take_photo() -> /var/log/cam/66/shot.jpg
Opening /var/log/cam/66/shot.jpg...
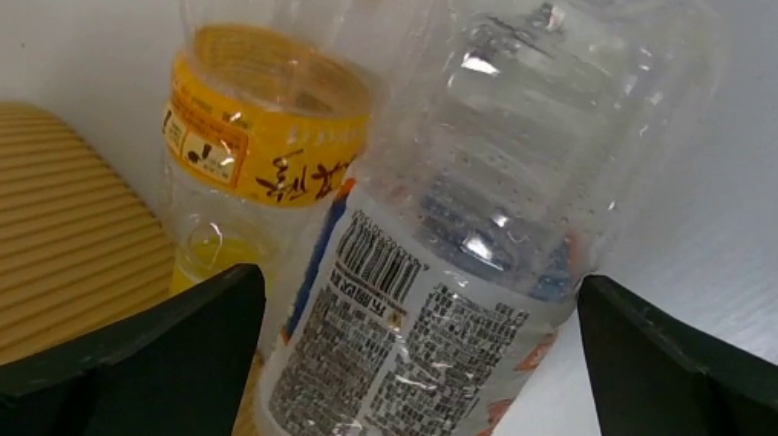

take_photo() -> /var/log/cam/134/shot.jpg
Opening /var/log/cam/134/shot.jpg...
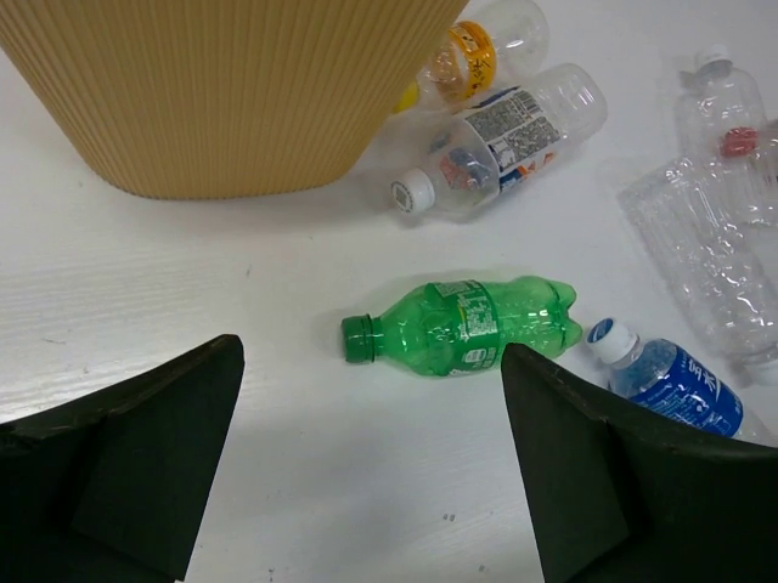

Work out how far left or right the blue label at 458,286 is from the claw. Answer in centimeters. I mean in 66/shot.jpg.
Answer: right: 1.0
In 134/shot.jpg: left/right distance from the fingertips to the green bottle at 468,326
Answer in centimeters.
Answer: right: 5.4
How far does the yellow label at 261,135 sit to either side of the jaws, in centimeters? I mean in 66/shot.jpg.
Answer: left: 4.0
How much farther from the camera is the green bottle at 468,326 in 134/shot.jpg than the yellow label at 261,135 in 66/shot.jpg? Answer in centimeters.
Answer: 14.3
